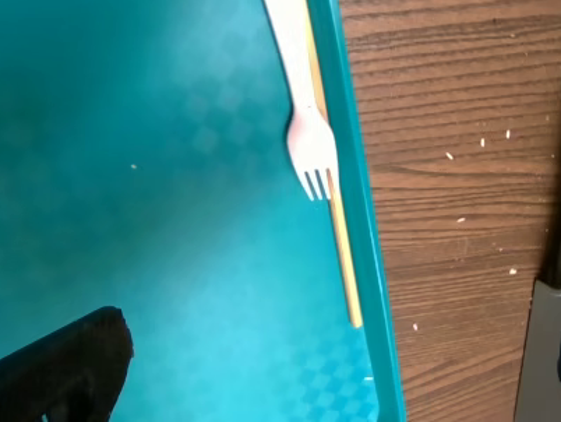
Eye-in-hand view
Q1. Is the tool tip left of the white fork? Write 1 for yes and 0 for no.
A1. 0

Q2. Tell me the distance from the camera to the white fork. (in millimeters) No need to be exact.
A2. approximately 249 millimeters

